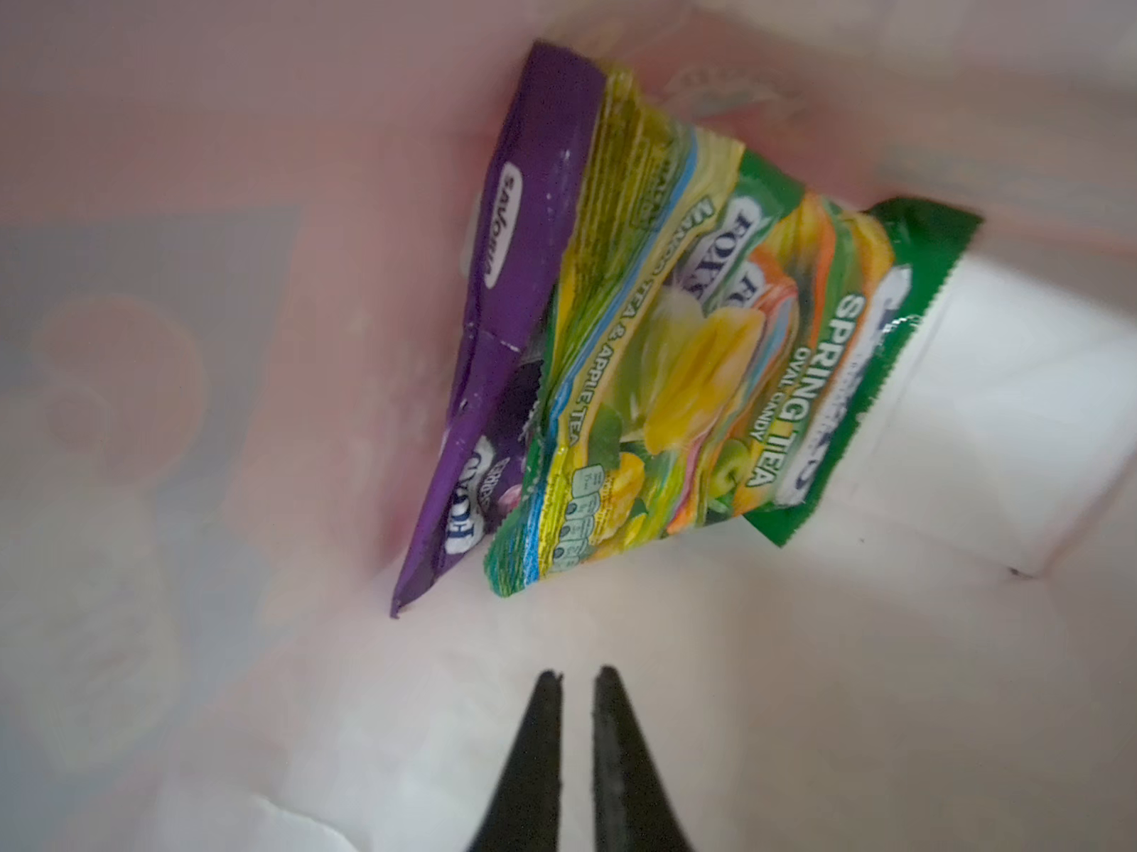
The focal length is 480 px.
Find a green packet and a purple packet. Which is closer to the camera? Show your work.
Green packet: pixel (742, 299), depth: about 12.4 cm
Purple packet: pixel (534, 172), depth: about 8.6 cm
Comparison: 8.6 < 12.4
Closer: purple packet
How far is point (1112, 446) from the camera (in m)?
0.165
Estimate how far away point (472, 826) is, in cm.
11.6
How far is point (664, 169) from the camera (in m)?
0.096
